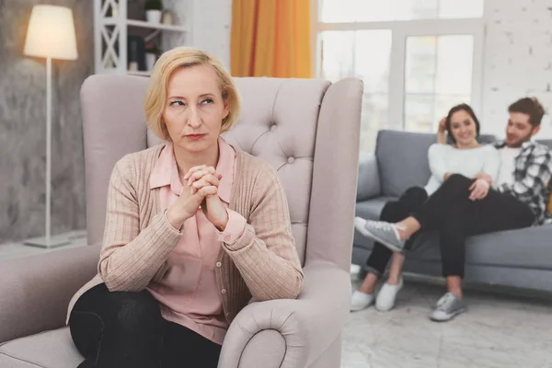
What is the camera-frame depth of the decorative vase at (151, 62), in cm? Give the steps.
Edge pixels: (149, 52), (149, 71)
True size across the line of sight ~ 12.7 cm
Size in pixels = 71 - 52 = 19 px
Focal length ~ 680 px
Depth = focal length * true size / size in pixels = 680 * 12.7 / 19 = 454.5 cm
